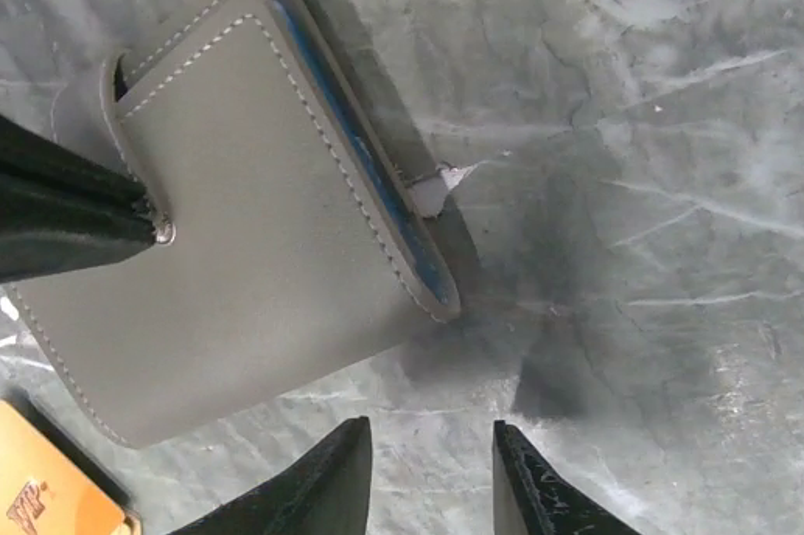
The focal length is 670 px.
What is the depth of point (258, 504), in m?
0.094
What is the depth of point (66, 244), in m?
0.126
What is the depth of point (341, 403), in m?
0.174
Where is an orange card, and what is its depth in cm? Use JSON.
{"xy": [22, 501], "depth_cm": 23.0}
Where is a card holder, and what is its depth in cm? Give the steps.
Location: (297, 277)
Edges: (107, 59), (288, 389)
Span in pixels = sqrt((288 - 107)^2 + (389 - 59)^2) = 376 px
Actual span ≈ 7.9 cm
Depth = focal length * actual span / span in pixels = 670 * 7.9 / 376 = 14.1 cm
